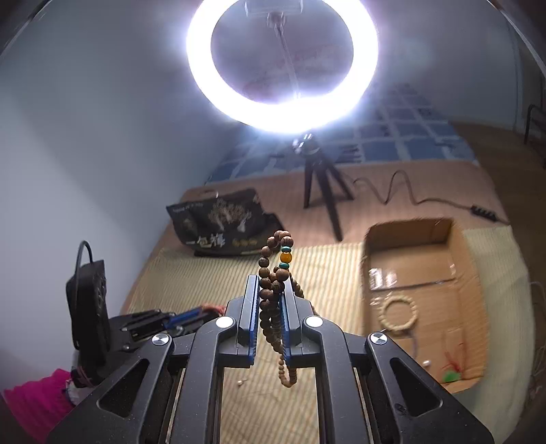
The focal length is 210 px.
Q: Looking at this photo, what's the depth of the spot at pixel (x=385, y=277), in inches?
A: 11.5
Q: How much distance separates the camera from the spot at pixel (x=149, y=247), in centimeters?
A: 60.9
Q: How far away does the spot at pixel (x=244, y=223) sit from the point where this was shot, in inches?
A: 15.5
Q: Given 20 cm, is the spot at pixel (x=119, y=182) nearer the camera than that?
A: No.
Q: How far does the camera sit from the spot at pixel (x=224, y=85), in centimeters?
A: 24.3
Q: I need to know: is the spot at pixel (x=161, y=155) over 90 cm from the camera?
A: No.
